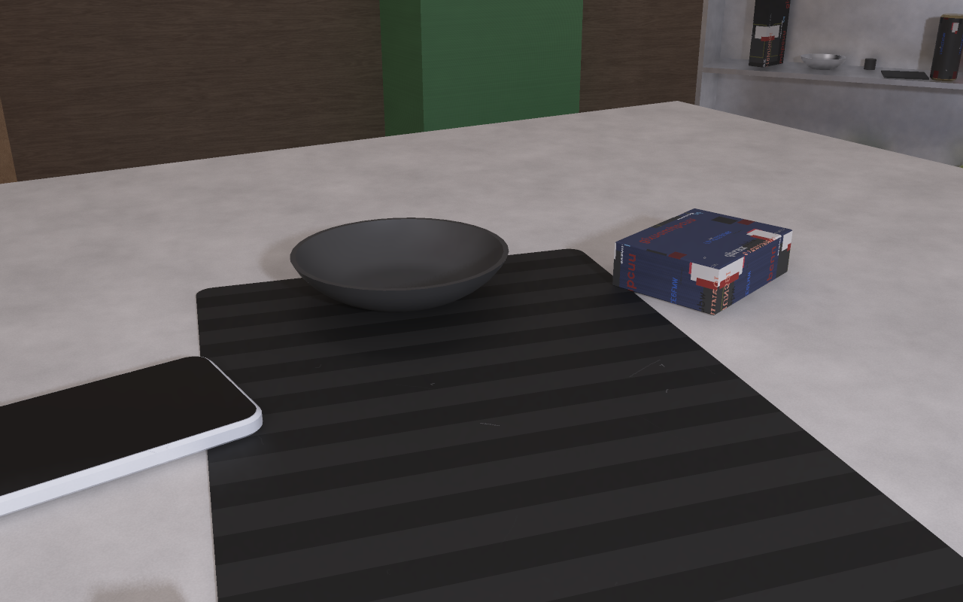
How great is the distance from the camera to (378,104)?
119.24 inches

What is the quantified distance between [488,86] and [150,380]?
256.3 centimetres

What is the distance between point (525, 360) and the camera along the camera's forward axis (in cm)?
45.3

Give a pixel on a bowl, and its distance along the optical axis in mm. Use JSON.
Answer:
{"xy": [399, 262], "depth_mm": 566}

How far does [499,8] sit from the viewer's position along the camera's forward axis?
2.805m

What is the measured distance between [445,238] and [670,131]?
0.446 metres

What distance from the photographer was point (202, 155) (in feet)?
9.546

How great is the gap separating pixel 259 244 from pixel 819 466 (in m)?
0.392

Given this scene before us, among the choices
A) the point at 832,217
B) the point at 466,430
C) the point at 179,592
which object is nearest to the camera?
the point at 179,592

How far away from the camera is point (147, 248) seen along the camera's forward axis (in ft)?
2.004

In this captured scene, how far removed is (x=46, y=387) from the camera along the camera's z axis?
1.413 feet

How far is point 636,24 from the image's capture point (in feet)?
10.549

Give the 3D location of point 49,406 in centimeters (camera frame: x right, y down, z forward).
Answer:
(-18.4, 4.5, 39.4)

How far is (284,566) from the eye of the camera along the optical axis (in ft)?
1.015

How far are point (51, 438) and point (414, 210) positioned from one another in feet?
1.190

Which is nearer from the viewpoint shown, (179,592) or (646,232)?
(179,592)

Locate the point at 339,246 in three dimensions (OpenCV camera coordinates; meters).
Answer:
(-0.086, -0.033, 0.560)

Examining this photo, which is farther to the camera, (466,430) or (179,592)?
(466,430)
